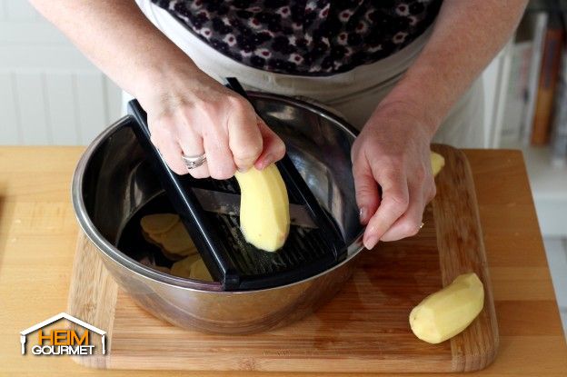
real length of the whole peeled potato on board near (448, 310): 0.3 ft
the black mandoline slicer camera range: 4.2 ft
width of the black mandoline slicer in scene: 0.4 ft
